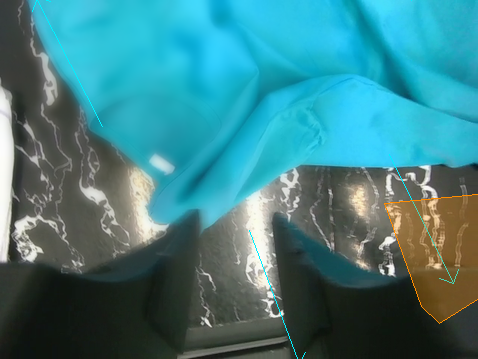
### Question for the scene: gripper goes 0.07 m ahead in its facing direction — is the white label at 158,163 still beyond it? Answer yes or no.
Yes.

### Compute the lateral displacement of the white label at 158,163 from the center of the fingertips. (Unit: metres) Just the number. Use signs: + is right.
-0.086

